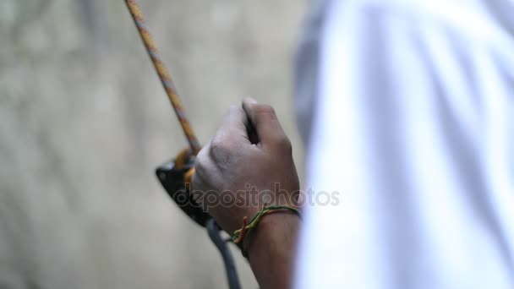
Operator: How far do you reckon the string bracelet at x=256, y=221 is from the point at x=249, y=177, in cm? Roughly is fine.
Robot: 4
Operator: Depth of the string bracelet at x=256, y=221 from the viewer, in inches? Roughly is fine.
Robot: 22
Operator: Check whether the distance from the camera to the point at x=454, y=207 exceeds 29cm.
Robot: yes
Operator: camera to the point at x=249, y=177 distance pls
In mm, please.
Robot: 571
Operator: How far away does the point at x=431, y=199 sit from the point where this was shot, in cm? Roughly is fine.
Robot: 42
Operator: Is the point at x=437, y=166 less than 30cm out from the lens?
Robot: no
